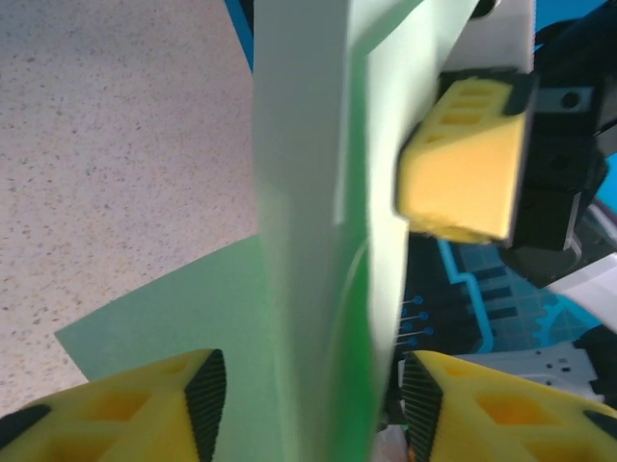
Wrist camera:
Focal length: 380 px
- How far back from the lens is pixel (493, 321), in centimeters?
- 70.2 centimeters
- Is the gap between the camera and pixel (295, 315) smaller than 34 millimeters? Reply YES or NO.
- NO
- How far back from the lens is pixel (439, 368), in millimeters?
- 77 millimeters
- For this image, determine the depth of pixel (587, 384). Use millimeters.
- 355 millimeters
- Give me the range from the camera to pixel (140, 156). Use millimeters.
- 377 millimeters
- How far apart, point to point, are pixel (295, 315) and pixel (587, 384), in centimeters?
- 40.3 centimeters
